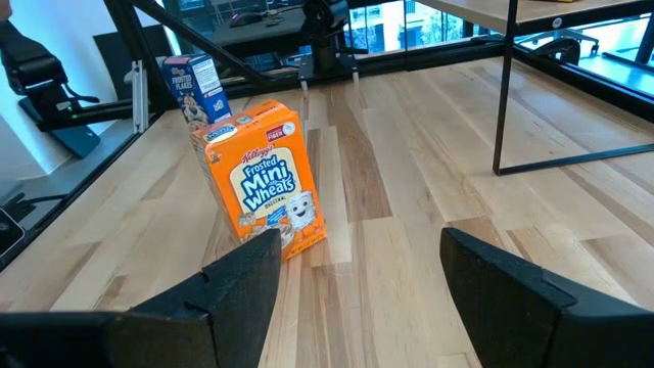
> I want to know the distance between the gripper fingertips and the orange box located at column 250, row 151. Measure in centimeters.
15.2 centimeters
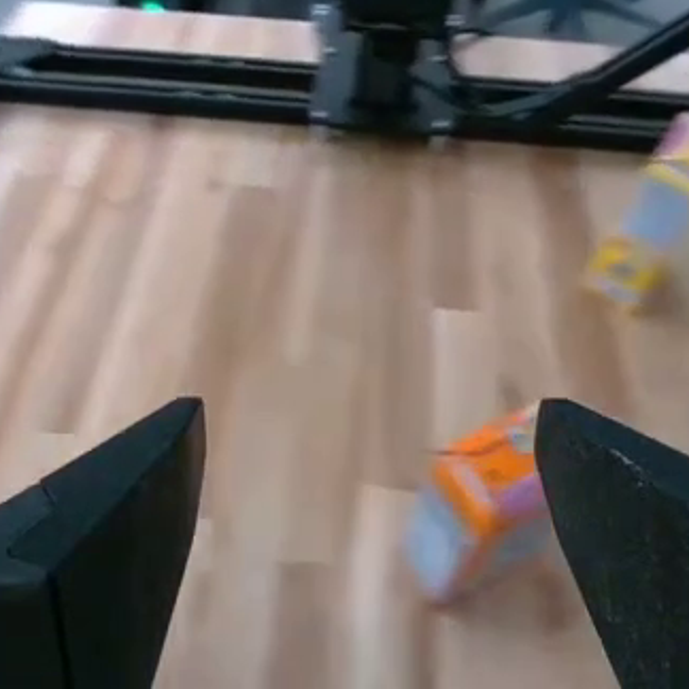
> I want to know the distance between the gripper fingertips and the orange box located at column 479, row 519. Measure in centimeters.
19.2 centimeters
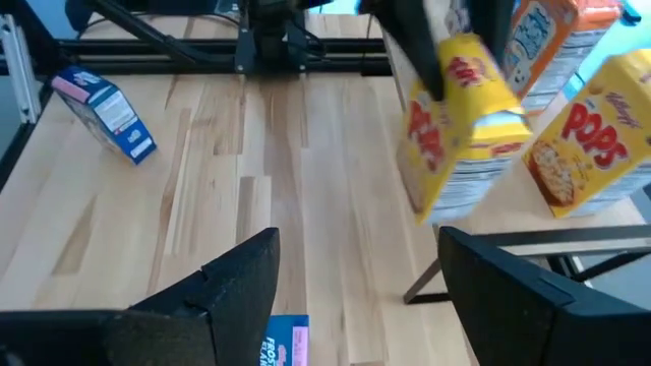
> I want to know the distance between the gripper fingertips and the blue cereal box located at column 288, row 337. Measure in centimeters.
18.4 centimeters
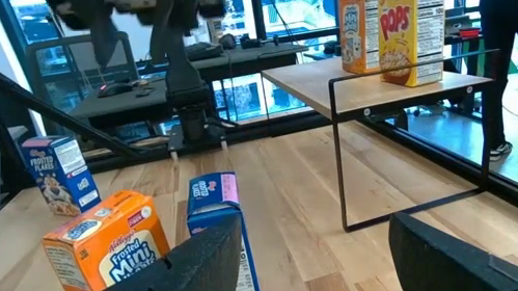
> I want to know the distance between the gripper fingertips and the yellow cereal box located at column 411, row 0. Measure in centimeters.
34.8 centimeters
